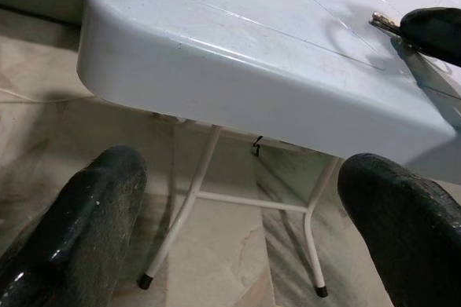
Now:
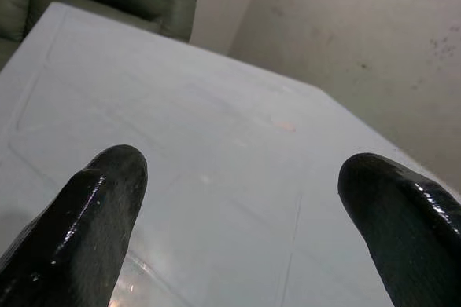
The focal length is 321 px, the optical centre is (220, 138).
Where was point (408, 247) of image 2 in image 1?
on the gripper
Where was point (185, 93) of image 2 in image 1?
out of view
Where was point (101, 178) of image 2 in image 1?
on the gripper
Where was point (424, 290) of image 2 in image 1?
on the gripper
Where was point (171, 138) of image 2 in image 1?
out of view
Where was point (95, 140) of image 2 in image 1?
out of view
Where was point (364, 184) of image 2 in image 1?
on the gripper
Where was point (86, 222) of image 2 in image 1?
on the gripper
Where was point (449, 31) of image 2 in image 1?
out of view
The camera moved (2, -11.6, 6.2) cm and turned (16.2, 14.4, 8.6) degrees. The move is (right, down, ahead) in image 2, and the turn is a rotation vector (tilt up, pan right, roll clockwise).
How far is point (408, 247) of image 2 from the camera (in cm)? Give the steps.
Same point in image 1: it moves with the camera, so can't triangulate
Estimated depth ~ 7.1 cm
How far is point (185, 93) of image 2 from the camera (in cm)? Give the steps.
Same point in image 1: out of view, so can't triangulate
Estimated depth ~ 49.2 cm
